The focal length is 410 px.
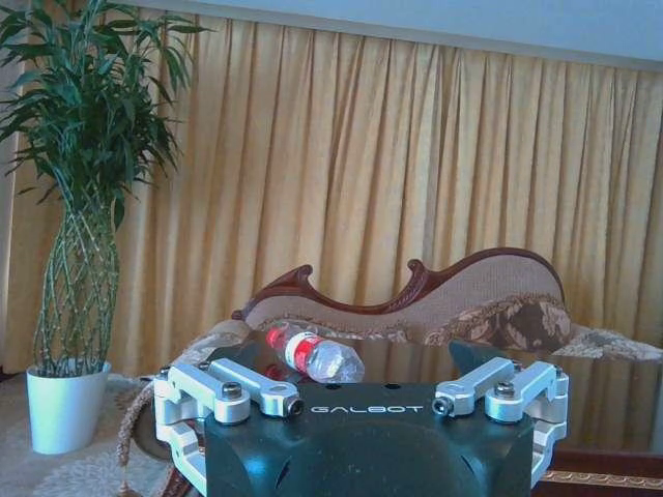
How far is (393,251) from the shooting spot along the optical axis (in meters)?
2.585

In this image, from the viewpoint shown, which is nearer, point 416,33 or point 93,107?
point 93,107

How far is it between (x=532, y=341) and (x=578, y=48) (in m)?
1.774

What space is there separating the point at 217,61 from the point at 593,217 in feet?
8.659

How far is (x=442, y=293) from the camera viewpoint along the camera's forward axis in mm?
2075

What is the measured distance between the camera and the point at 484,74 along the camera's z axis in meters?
2.647

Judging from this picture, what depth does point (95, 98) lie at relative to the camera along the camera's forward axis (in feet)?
5.662

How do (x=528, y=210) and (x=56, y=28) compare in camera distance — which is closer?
(x=56, y=28)

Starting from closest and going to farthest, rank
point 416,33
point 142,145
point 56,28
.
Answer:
1. point 56,28
2. point 142,145
3. point 416,33

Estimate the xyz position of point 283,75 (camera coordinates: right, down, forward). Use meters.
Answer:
(-0.311, -1.123, 2.548)

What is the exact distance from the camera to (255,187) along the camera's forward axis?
255.0 centimetres

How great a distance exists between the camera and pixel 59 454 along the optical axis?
1.757 meters

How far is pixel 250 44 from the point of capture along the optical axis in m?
2.523

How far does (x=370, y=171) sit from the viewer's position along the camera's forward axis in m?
2.589

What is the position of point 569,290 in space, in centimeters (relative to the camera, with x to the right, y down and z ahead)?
(158.1, 24.3, 271.4)

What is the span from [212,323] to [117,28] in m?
1.647

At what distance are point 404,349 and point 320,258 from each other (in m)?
1.740

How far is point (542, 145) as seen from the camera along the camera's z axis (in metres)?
2.679

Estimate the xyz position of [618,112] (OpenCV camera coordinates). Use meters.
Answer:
(1.914, -0.950, 2.708)

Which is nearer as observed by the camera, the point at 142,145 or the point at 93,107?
the point at 93,107

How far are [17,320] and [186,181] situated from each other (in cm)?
132.3

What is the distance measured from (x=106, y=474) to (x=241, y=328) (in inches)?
30.89

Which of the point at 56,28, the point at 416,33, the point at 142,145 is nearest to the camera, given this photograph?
the point at 56,28
